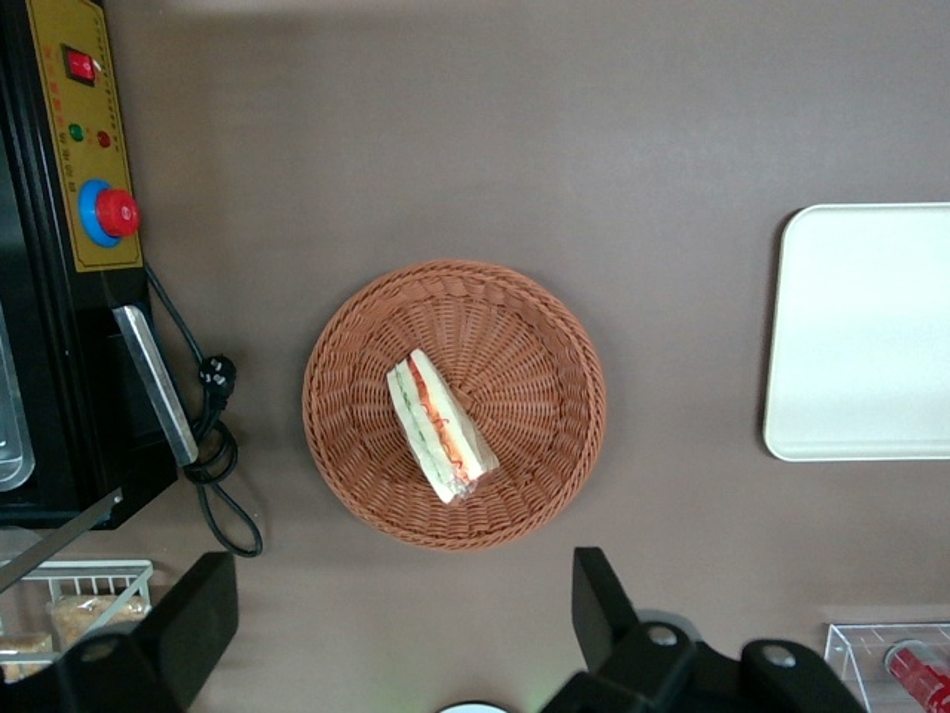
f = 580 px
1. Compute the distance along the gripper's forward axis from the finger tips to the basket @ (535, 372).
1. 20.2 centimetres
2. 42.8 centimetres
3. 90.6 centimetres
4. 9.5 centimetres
2. 42.8 centimetres
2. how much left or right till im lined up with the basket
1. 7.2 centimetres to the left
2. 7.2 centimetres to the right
2. 7.2 centimetres to the right
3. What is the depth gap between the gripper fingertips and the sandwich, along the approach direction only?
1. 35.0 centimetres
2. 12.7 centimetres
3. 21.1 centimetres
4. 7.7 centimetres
1. 35.0 centimetres
